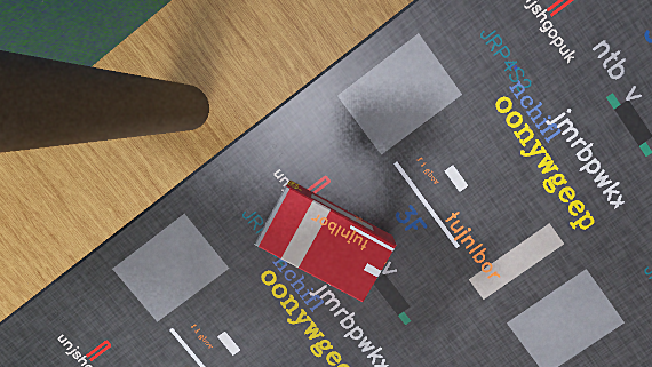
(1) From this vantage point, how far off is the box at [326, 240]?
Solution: Roughly 27.3 centimetres from the viewpoint.
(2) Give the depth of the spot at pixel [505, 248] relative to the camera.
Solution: 29.3 centimetres.
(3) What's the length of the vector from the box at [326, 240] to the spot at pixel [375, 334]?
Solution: ~7.7 centimetres
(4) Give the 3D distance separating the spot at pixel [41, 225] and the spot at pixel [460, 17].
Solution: The distance is about 99.7 centimetres.
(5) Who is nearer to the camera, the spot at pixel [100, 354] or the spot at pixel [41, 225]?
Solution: Pretty sure it's the spot at pixel [100, 354].
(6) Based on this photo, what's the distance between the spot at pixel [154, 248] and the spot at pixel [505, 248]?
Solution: Around 21.4 centimetres, point to point.
